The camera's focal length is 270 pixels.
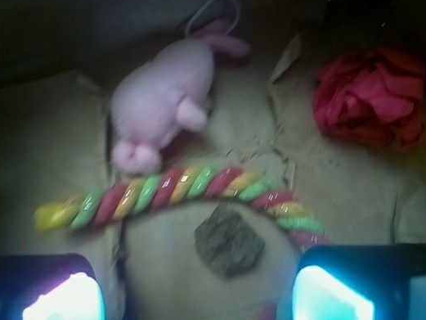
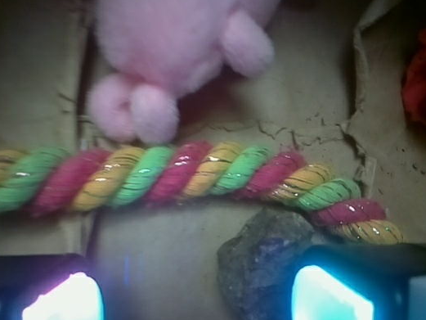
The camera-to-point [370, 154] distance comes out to 109mm.
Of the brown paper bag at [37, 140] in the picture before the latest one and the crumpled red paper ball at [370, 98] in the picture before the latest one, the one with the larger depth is the brown paper bag.
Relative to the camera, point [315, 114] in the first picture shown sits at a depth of 165mm.
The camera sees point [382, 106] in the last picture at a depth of 111mm.
